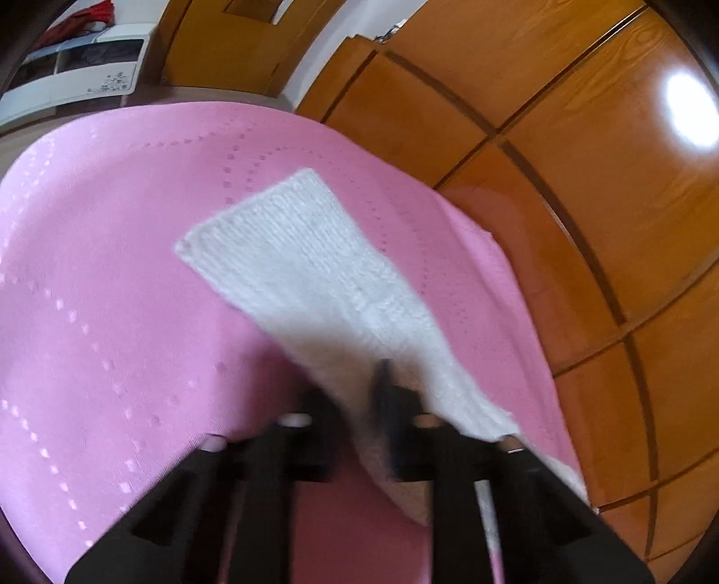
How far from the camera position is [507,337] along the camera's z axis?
0.851ft

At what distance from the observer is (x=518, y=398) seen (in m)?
0.22

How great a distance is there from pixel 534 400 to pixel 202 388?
0.31 m

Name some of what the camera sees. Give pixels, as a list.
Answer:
- white cabinet (76, 76)
- white knitted garment (314, 260)
- pink cloth (112, 269)

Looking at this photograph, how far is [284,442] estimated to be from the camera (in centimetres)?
6.8

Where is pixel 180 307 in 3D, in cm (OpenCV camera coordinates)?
(-6.3, 0.3, 8.3)

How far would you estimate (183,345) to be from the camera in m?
0.08

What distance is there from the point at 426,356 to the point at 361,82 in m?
0.65

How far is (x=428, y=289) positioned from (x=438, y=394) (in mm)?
77

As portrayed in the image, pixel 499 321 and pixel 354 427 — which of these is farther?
pixel 499 321

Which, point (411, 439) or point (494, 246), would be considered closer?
point (411, 439)

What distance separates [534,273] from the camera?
0.37 metres

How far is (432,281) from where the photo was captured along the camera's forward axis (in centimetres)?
20.2

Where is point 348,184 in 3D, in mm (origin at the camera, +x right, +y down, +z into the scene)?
(-6, -76, 172)

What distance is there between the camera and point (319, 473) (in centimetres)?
6.7

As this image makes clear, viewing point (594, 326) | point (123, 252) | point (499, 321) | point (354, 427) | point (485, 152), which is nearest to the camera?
point (123, 252)

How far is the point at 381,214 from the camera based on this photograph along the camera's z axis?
0.620ft

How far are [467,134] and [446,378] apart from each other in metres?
0.43
